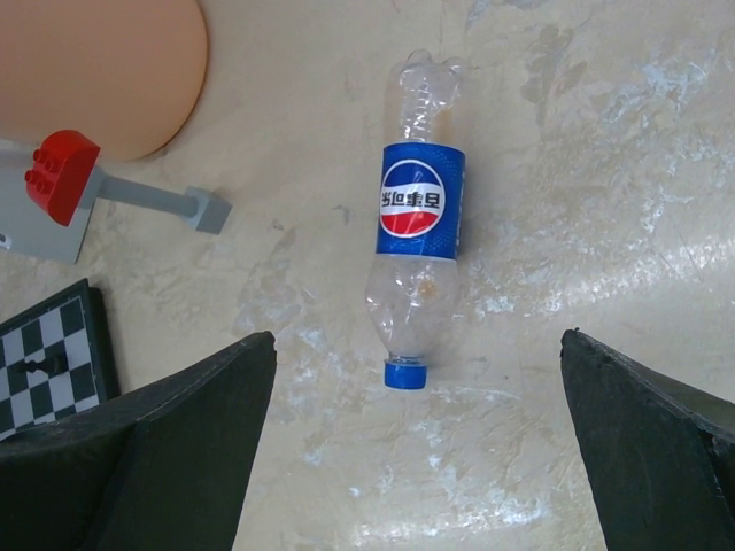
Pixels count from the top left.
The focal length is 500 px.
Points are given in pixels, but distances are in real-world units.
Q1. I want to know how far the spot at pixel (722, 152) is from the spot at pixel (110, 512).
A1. About 36.1cm apart.

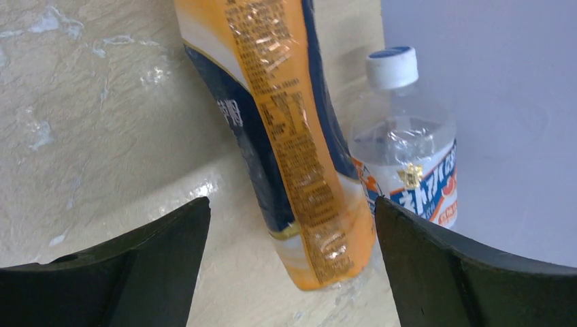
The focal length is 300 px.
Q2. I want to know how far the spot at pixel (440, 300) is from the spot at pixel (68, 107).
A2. About 16.5cm apart.

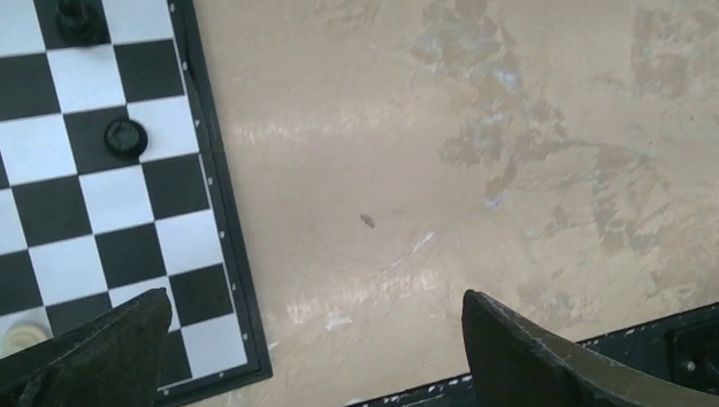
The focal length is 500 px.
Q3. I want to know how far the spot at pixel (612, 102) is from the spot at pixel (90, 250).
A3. About 44.1cm apart.

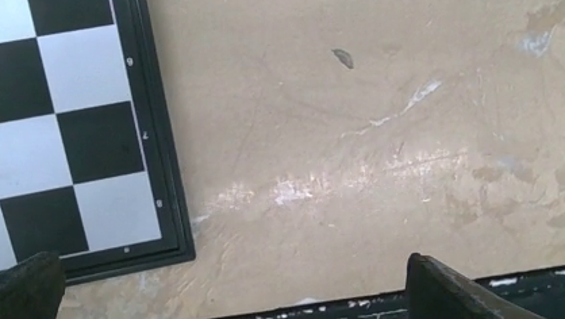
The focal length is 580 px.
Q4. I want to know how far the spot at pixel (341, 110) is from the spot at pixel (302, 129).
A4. About 2.4cm apart.

